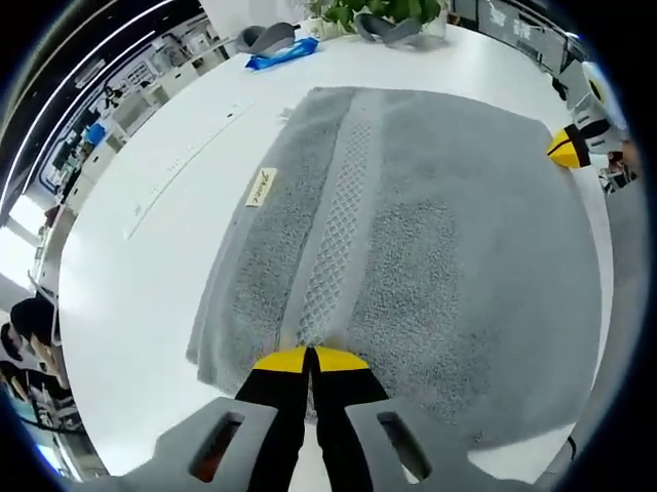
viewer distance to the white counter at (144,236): 8.1 in
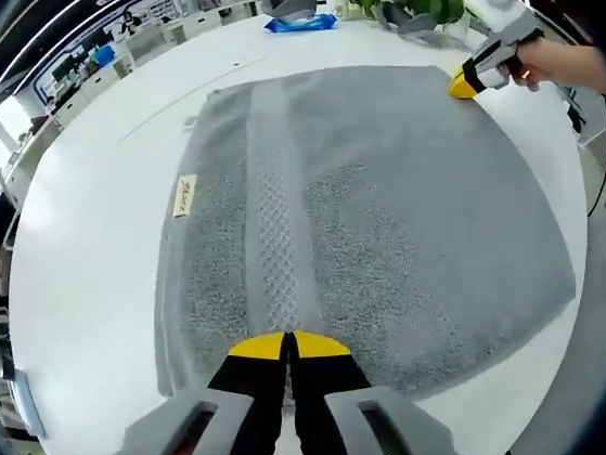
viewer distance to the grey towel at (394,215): 5.6 in
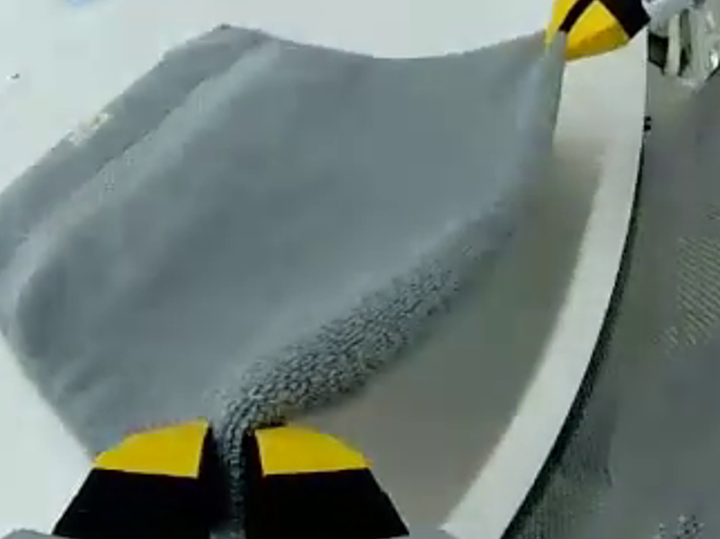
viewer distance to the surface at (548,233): 11.0 in
